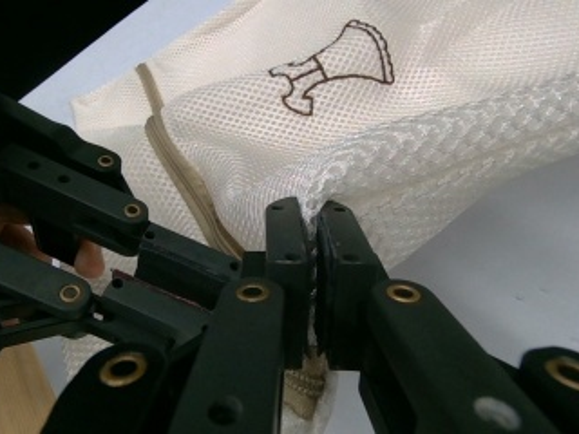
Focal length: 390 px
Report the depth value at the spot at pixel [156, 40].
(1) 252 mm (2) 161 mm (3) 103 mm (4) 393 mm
(4)
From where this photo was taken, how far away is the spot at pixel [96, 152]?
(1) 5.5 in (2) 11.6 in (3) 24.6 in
(1)
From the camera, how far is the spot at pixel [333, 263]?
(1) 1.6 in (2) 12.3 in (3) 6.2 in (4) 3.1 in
(4)
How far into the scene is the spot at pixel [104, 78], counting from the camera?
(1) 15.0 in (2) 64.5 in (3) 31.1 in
(1)
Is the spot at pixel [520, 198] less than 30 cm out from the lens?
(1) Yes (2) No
(1)
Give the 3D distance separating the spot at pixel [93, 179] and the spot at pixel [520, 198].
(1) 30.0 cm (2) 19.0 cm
(2)
